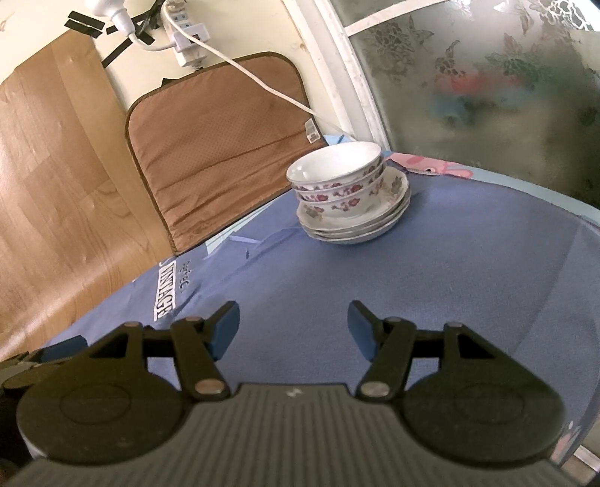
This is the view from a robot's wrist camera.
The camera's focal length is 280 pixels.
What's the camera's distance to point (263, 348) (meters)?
0.195m
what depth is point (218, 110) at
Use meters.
0.469m
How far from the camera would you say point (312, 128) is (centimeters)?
56.4cm
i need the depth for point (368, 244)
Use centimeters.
24.2cm
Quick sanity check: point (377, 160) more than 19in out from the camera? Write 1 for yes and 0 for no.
0
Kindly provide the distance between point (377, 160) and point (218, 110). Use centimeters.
37.4cm
